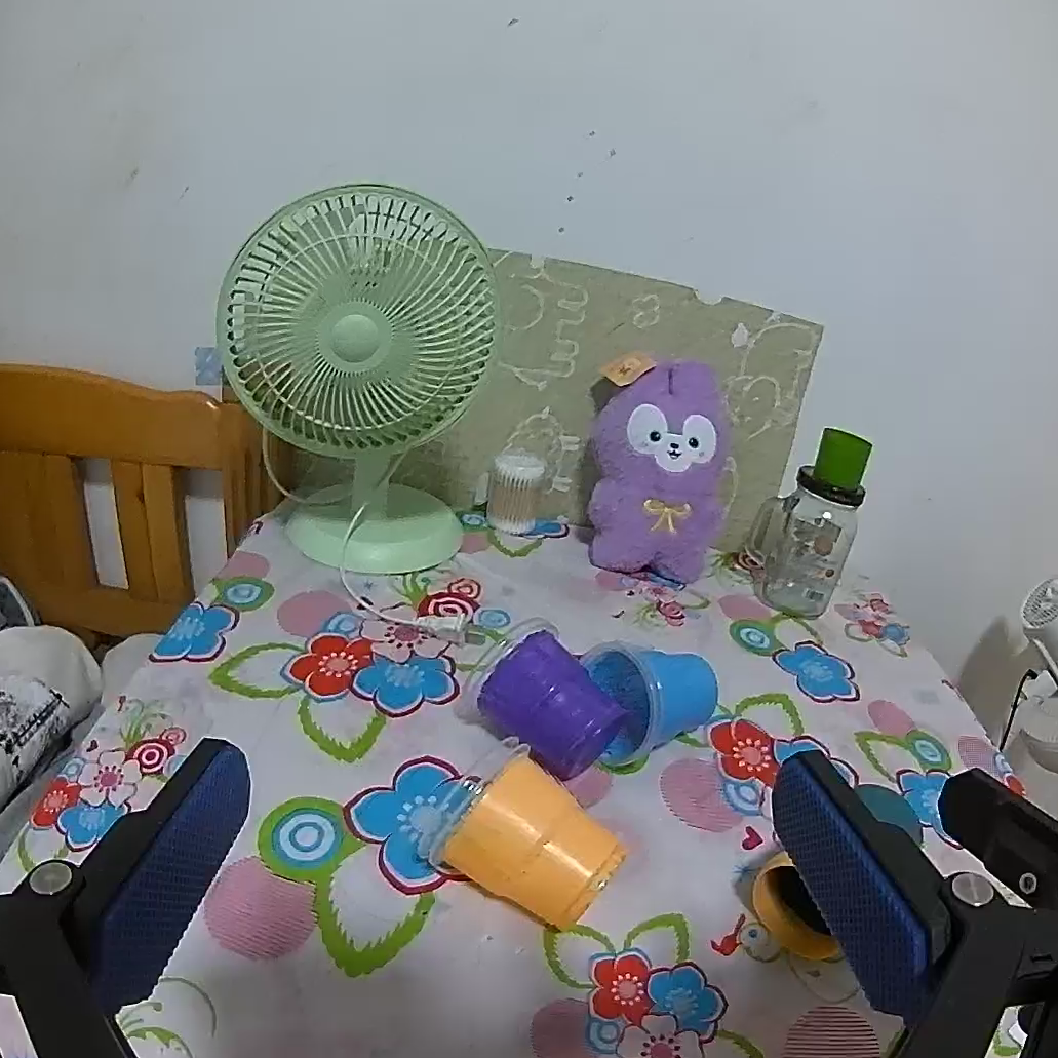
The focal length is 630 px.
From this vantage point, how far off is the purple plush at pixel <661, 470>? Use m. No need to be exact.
Maybe 0.59 m.
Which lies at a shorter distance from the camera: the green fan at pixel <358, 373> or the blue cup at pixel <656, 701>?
It looks like the blue cup is nearer.
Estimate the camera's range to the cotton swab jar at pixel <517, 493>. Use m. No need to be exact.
0.65 m.
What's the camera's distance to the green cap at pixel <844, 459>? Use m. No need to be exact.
It's 0.53 m away.
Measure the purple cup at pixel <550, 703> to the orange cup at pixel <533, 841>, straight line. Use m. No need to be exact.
That's roughly 0.10 m.
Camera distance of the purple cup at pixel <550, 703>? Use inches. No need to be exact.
It's 14 in away.
